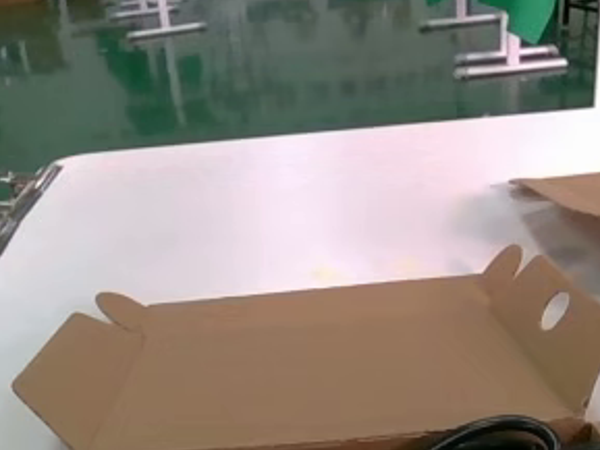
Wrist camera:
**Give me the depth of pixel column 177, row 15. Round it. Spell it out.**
Six hundred centimetres.

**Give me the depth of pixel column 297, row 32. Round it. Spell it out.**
Five hundred twenty-one centimetres.

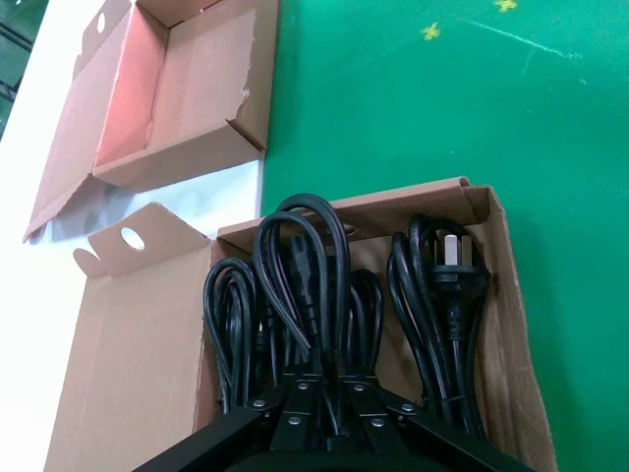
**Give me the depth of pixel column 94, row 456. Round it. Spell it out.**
Thirty-one centimetres.

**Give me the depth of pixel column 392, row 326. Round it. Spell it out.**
Twenty-five centimetres.

